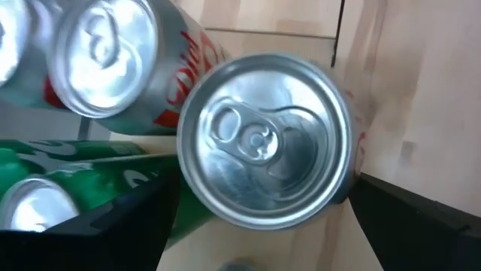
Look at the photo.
lateral correction for the green can at [92, 181]: left
Up or down in image to aim the fingers at the red metal soda can at [134, 53]: up
side offset from the jaws to the red metal soda can at [134, 53]: left 2.0 inches
Up/down (gripper camera) from the tool axis to the silver-white can at [271, 135]: up
the green can at [92, 181] camera depth: 4.3 inches
